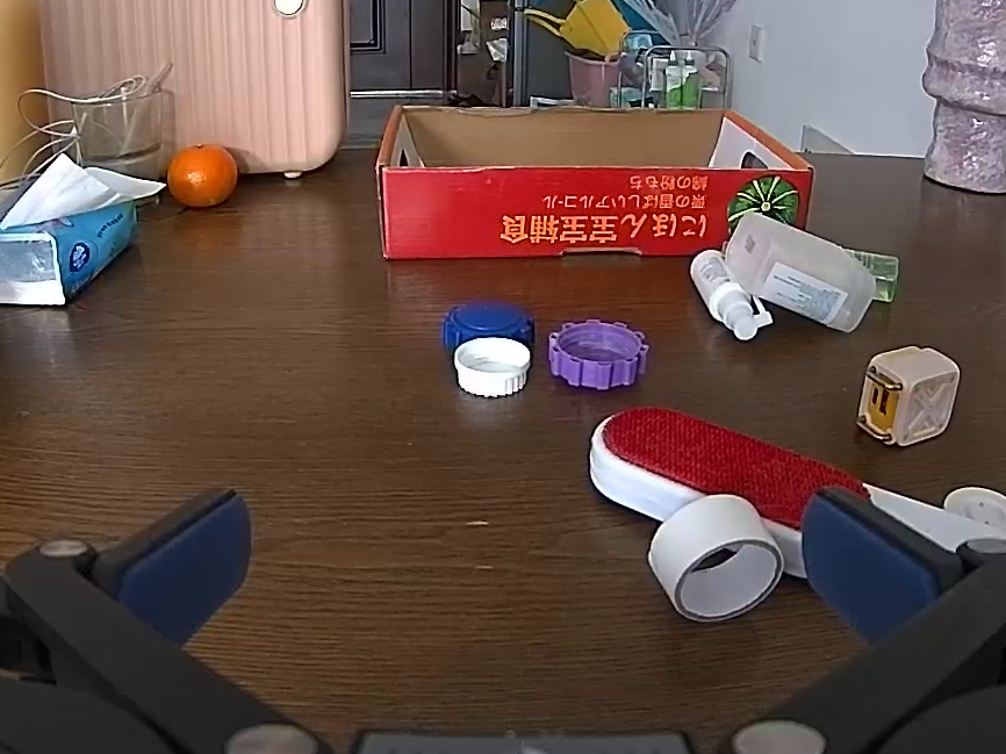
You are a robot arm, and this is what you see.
Trimming the picture from its left side, which would disappear sooner: the white tape roll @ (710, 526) or the tissue pack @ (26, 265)?
1: the white tape roll
2: the tissue pack
2
If they were matching objects, which would take up more pixels in this wrist-camera shot, the tissue pack or the white tape roll?
1: the white tape roll
2: the tissue pack
1
From the camera's view, a person staring at the tissue pack hears 'look at the white tape roll'. Which way do they turn, left or right?
1: left
2: right
2
Using the usual image convention with the origin at the top-left corner, which has a greater row index: the white tape roll or the tissue pack?
1: the tissue pack
2: the white tape roll
2
